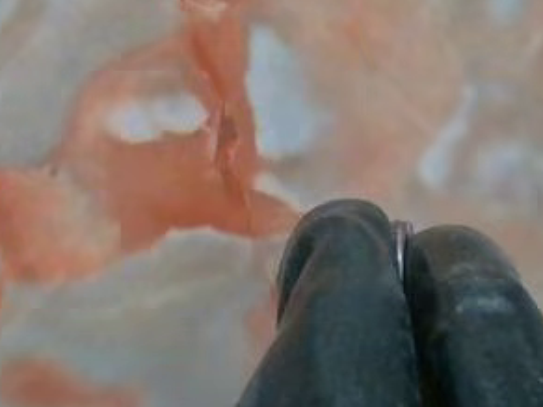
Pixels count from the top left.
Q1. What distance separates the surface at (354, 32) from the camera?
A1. It's about 214 mm away.

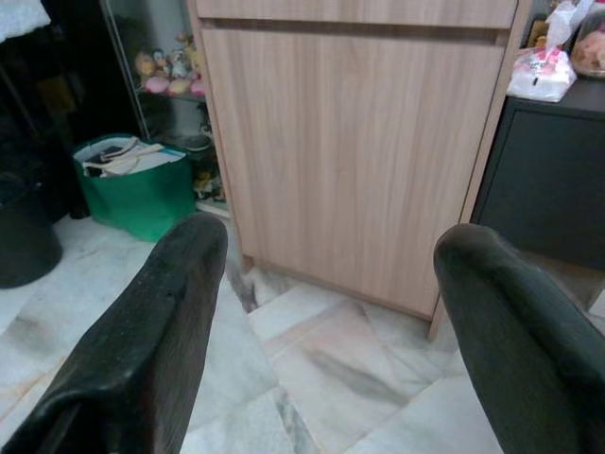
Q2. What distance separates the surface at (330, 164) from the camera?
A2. It's about 811 mm away.

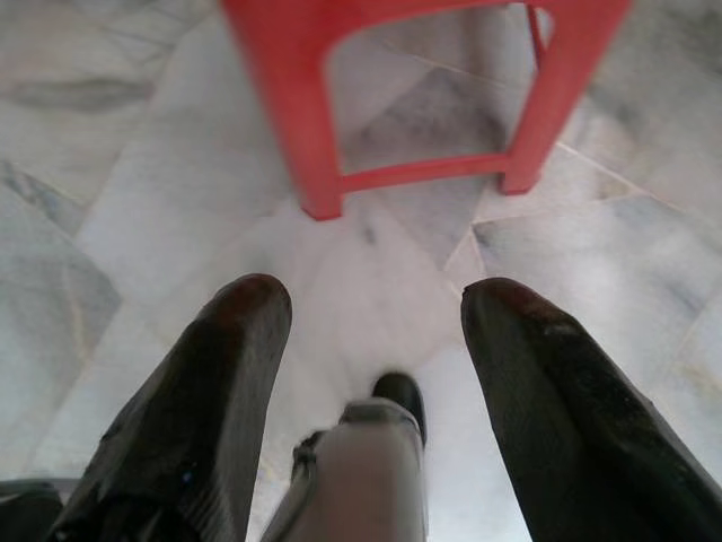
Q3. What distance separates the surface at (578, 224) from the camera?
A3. It's about 650 mm away.

